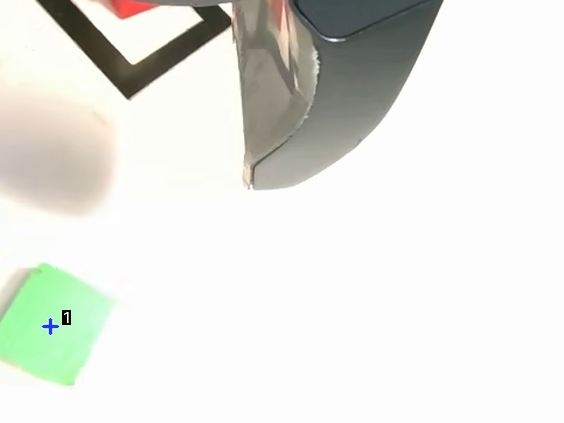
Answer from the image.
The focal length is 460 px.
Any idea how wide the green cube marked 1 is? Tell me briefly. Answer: Width-wise, the green cube marked 1 comes in at 0.04 metres.
